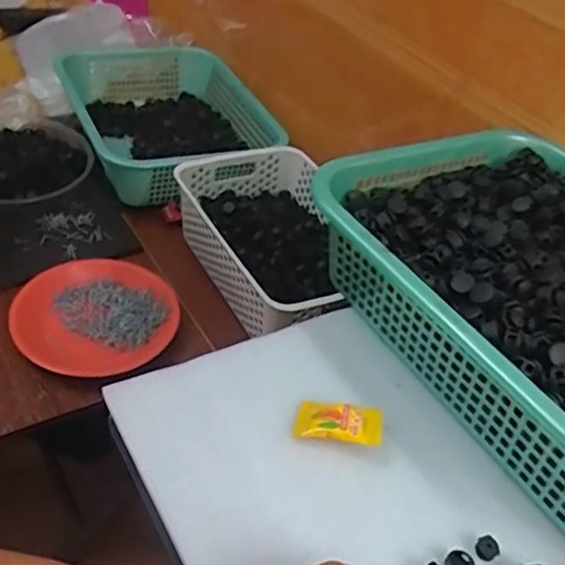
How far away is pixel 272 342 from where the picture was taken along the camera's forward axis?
511mm

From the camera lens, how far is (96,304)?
0.82 metres

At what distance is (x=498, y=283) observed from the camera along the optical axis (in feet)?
1.52

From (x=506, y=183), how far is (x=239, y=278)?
1.068ft

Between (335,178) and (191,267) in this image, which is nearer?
(335,178)

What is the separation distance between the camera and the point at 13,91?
1.20 meters

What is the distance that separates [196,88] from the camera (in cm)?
131.4

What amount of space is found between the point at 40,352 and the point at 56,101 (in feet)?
2.20

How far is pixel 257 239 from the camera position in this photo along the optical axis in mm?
841

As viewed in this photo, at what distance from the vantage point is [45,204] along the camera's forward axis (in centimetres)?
92.4

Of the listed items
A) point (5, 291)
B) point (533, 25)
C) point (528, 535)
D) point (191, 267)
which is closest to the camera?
point (528, 535)

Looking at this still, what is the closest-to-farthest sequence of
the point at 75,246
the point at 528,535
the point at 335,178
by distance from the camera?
the point at 528,535 < the point at 335,178 < the point at 75,246

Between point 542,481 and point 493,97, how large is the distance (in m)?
0.49

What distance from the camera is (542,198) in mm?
589

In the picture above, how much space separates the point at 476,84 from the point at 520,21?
8.5cm

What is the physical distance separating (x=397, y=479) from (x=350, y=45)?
3.021 feet

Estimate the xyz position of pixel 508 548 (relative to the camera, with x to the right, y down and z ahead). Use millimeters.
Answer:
(144, 169, 407)

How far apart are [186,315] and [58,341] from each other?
16.0 centimetres

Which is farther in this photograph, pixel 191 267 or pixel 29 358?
pixel 191 267

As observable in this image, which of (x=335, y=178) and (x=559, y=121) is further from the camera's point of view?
(x=559, y=121)

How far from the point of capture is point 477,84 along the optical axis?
0.76 meters

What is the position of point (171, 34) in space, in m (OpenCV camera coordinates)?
(-0.234, -0.523, 1.359)

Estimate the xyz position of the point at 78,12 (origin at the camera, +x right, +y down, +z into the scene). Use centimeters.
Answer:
(-46.2, -61.0, 145.5)
